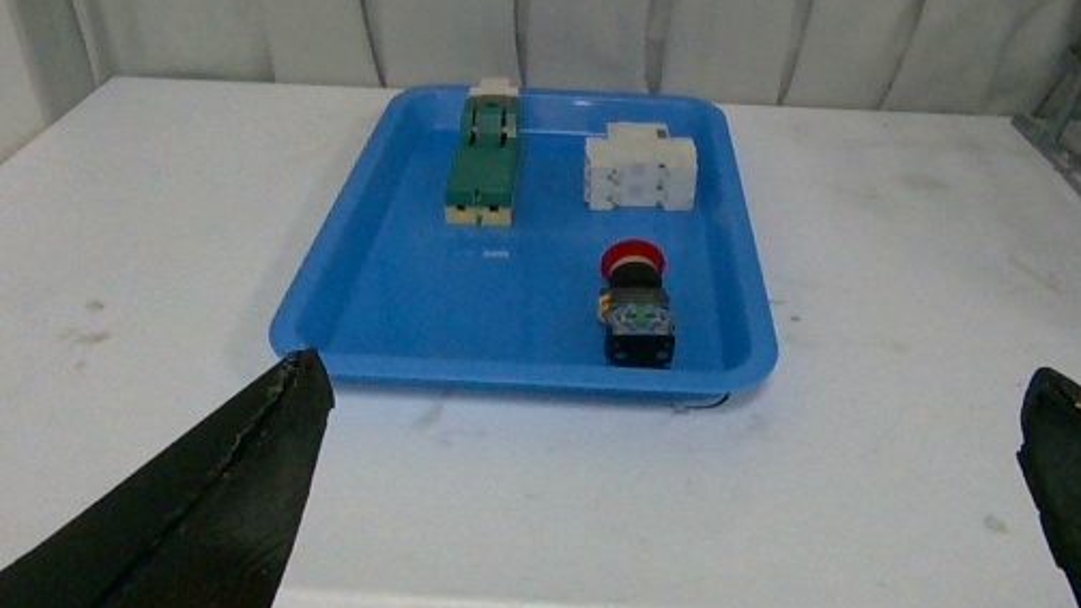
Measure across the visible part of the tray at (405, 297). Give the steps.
Actual span ≈ 26.2 cm
Opposite edges: (320, 228), (756, 254)
Apparent span = √((756 - 320)² + (254 - 228)²) = 437 px
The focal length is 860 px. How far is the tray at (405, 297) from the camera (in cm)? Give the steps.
Depth = focal length · actual span / apparent span = 860 · 26.2 / 437 = 51.6 cm
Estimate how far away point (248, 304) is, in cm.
50.7
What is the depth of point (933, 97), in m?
0.736
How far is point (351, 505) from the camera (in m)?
0.389
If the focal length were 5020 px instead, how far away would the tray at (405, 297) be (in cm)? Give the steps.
Depth = focal length · actual span / apparent span = 5020 · 26.2 / 437 = 301.0 cm
